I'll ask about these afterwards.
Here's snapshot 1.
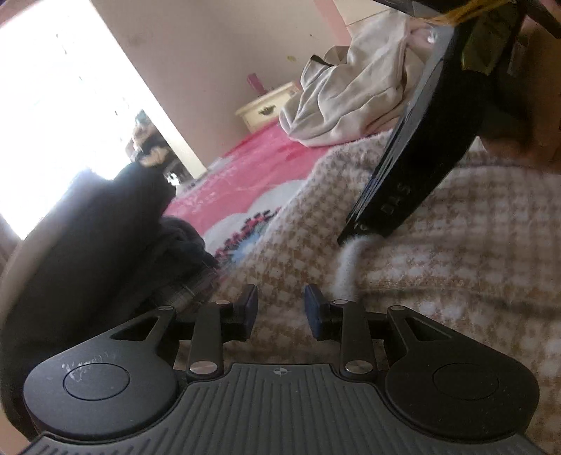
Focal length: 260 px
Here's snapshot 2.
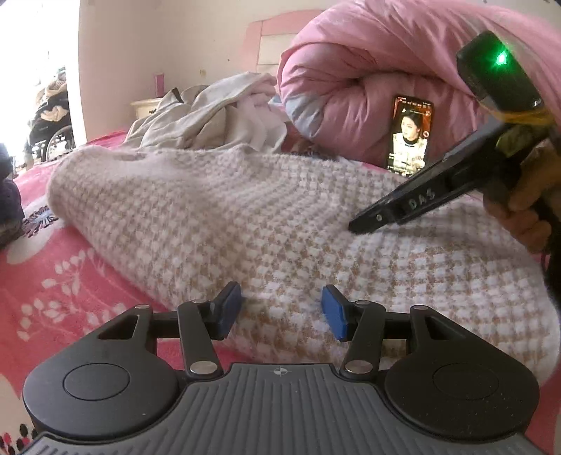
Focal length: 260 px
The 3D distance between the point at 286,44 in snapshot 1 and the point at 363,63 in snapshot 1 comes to 4.4ft.
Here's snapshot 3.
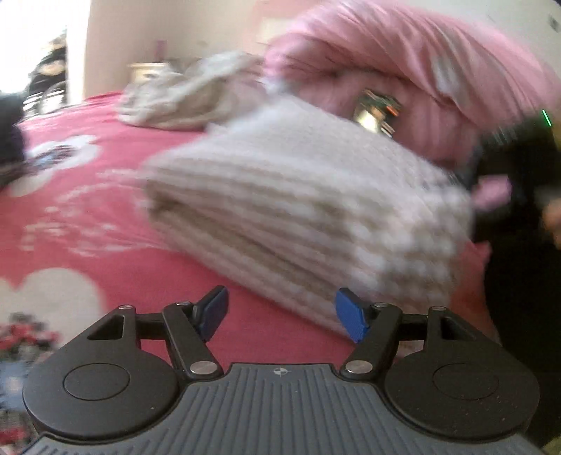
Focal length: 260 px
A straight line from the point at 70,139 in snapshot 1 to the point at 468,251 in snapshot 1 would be 10.9ft long.
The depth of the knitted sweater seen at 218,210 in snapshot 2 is 0.7ft.
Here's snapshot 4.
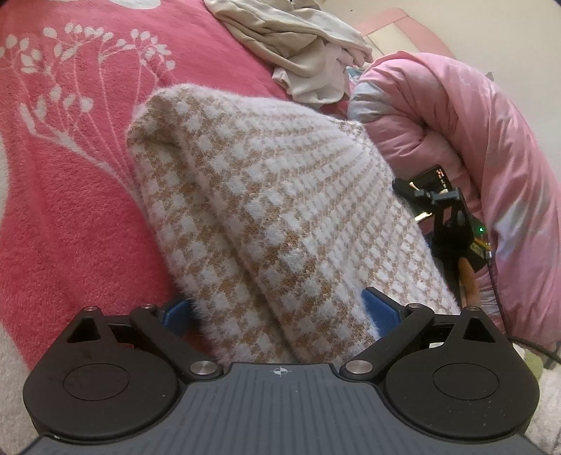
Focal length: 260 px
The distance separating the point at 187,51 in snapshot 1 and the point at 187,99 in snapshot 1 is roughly 1.2ft.
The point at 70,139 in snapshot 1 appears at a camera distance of 6.8ft.
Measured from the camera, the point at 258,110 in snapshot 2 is 1.8ft away.
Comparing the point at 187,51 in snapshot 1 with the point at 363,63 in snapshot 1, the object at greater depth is the point at 187,51 in snapshot 1.
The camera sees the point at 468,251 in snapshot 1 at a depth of 0.3ft.
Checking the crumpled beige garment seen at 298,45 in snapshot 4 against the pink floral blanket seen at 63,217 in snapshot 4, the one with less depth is the pink floral blanket.
